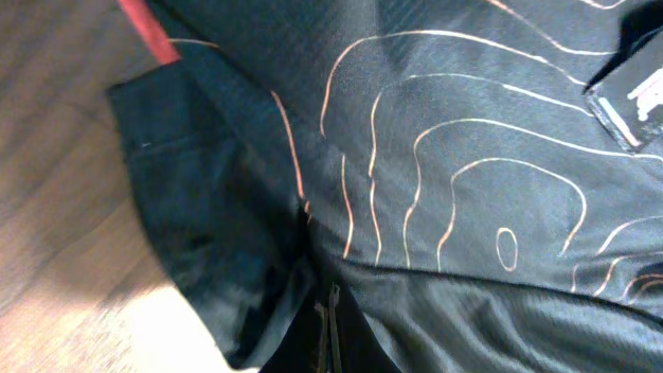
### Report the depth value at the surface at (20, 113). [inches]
I'd say 3.1 in.

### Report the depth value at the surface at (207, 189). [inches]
I'd say 3.7 in.

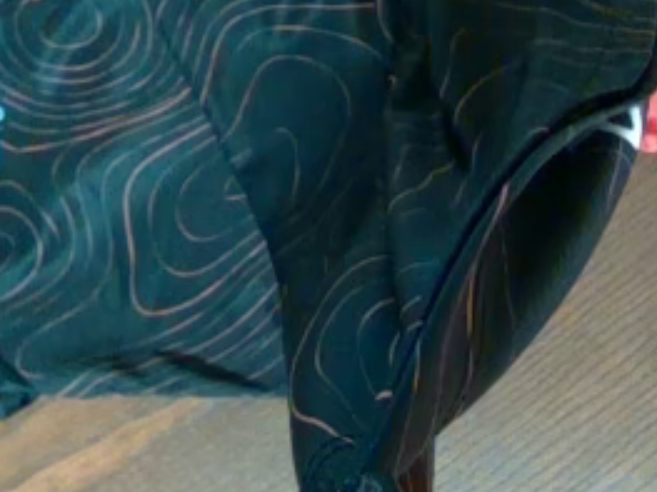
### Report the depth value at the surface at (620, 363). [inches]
I'd say 14.3 in.

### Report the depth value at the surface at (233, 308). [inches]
I'd say 15.4 in.

